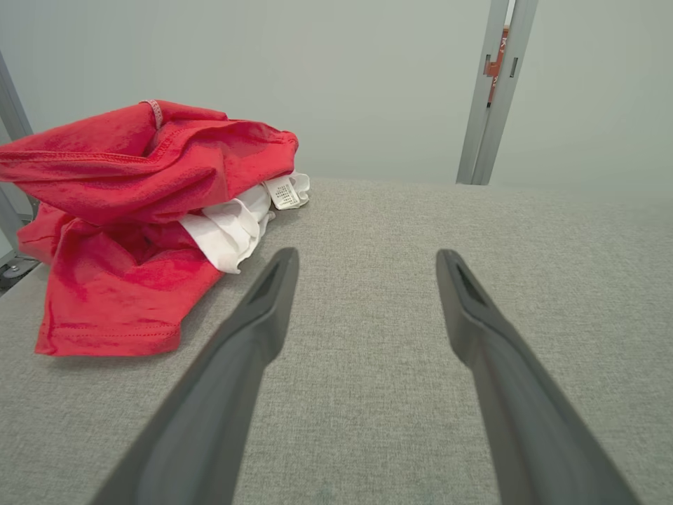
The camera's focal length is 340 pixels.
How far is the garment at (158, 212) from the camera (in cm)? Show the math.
Real size ≈ 15.3 cm
Edge pixels: (133, 106), (183, 316)
Size in the image = √((183 − 133)² + (316 − 106)²) = 216 px
Depth = focal length × real size / size in the image = 340 × 15.3 / 216 = 24.1 cm
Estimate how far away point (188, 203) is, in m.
0.25
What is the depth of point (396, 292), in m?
0.27
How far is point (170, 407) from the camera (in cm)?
6.0
